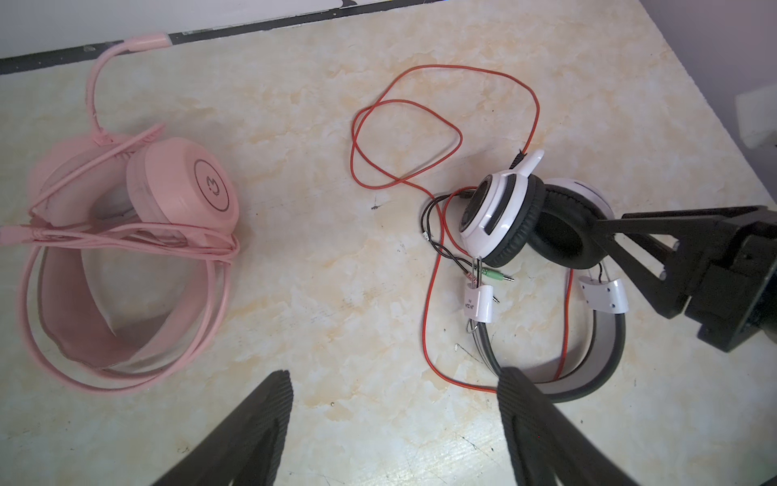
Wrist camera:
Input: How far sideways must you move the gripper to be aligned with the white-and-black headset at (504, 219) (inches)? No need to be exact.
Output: right 4
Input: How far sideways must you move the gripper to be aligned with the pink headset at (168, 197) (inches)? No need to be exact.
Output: left 7
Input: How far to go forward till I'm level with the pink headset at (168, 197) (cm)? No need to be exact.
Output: 16
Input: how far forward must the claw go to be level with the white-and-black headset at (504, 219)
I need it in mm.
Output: 172
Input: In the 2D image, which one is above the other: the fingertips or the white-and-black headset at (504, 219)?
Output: the white-and-black headset at (504, 219)
